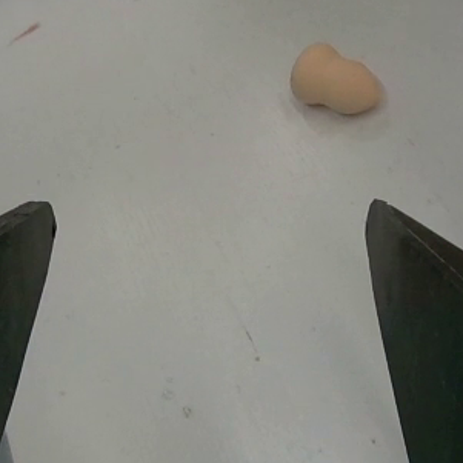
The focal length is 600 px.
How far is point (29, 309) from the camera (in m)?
0.14
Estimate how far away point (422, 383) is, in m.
0.11
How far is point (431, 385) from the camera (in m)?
0.10
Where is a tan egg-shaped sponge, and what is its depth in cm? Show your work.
Location: (328, 80)
Edges: (296, 63), (374, 106)
Apparent span = √((374 - 296)² + (106 - 63)²) = 89 px
True span ≈ 5.5 cm
Depth = focal length · true span / apparent span = 600 · 5.5 / 89 = 37.1 cm
